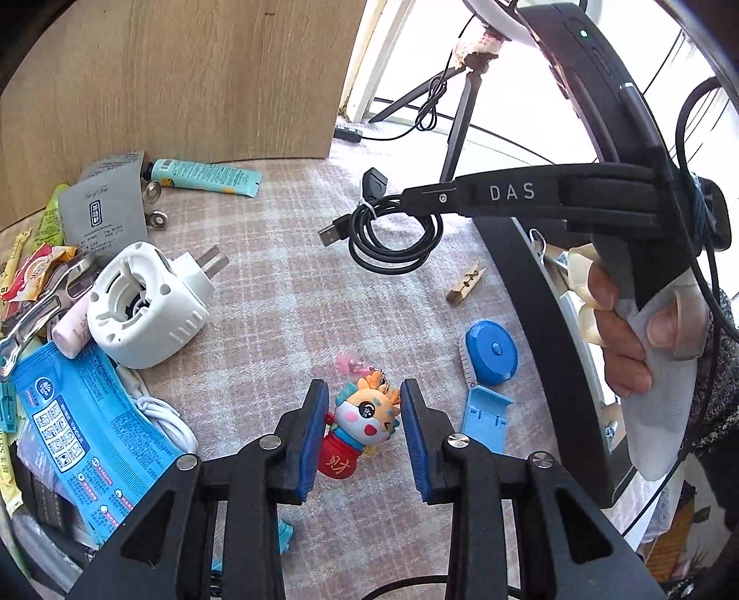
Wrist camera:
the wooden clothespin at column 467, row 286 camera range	22 cm
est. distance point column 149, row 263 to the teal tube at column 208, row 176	13 cm
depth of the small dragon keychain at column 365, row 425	11 cm
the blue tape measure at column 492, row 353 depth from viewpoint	19 cm
